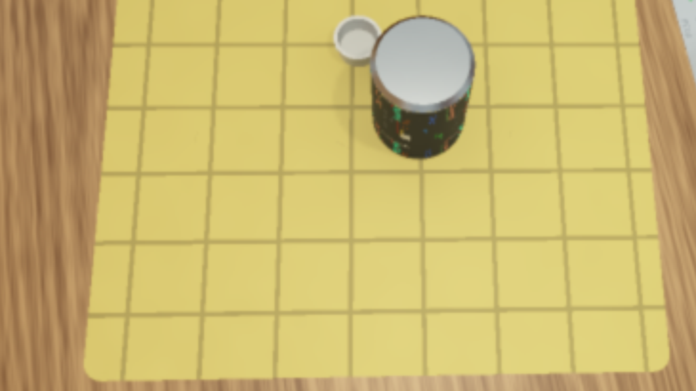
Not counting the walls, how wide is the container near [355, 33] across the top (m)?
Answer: 0.03 metres
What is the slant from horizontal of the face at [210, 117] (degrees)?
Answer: 0°
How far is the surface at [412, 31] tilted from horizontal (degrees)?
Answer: 1°
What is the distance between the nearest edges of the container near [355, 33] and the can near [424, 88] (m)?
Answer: 0.02 metres
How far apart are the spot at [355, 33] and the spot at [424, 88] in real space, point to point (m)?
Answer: 0.15 metres
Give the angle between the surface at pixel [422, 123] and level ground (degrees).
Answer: 90°
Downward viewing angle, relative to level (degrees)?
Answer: 73°
